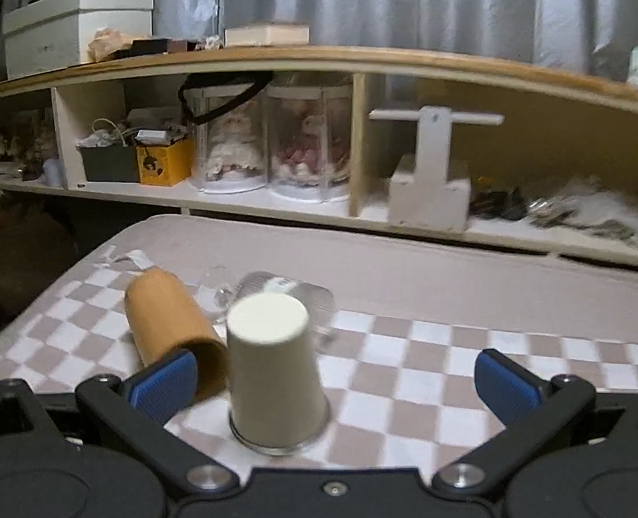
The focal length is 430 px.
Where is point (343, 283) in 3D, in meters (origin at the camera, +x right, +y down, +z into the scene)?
(0.032, 0.032, 0.575)

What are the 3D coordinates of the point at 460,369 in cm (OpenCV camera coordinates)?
(12.7, 10.1, 36.7)

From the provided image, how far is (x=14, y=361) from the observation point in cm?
36.2

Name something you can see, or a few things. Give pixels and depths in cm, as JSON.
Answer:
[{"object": "cup", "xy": [274, 376], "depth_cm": 27.6}, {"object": "checkered cloth", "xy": [417, 389], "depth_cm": 35.3}]

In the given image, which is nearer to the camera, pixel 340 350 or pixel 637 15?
pixel 340 350

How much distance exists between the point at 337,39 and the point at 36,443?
0.97 meters

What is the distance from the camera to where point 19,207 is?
934mm

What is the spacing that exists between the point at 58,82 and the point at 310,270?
0.70 meters

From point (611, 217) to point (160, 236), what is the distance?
2.635ft

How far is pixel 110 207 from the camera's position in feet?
3.05

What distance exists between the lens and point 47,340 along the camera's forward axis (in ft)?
1.29

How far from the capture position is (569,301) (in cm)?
53.4

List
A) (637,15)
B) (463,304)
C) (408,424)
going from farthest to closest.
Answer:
1. (637,15)
2. (463,304)
3. (408,424)

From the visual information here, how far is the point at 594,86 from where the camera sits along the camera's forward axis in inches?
20.05

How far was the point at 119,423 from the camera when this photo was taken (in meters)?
0.07

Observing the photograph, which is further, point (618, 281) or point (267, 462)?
point (618, 281)

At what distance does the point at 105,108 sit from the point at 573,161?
1114mm

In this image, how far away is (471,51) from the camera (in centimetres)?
81.1
